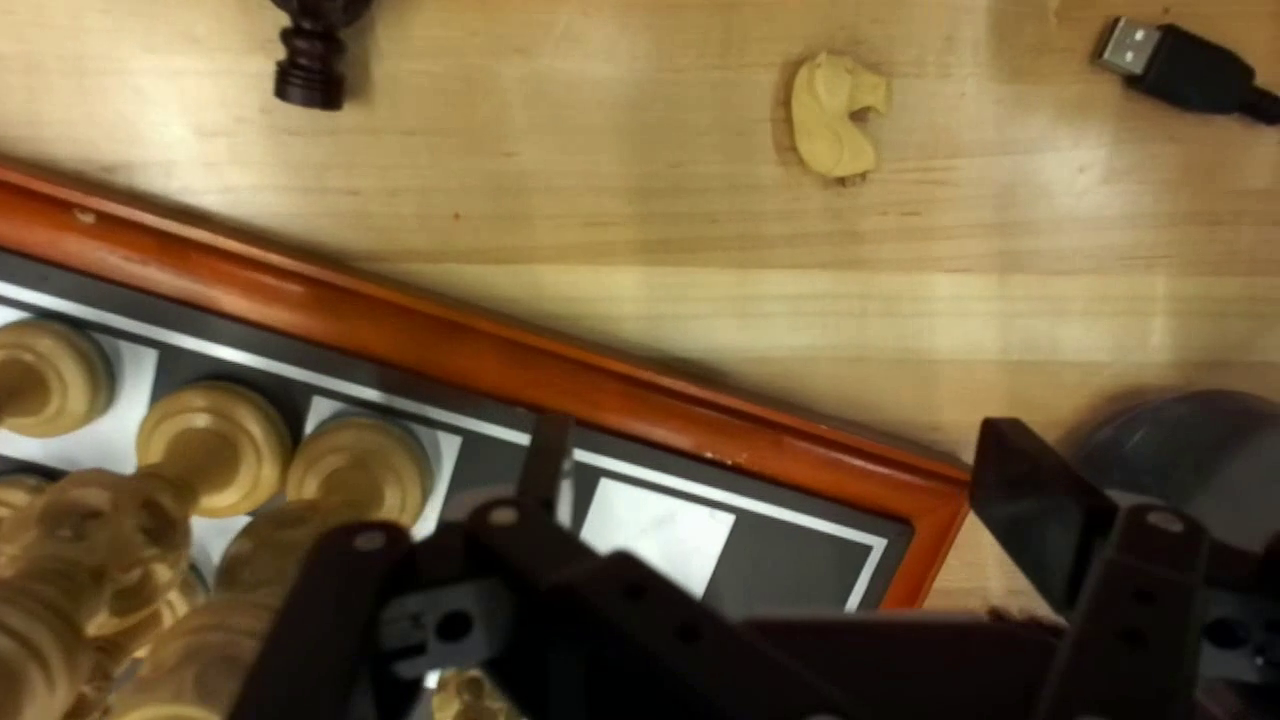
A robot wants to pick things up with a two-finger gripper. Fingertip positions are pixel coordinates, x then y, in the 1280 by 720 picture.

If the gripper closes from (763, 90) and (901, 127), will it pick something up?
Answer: Yes

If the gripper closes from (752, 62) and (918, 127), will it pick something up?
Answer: Yes

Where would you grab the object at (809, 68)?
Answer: [[827, 13], [839, 216]]

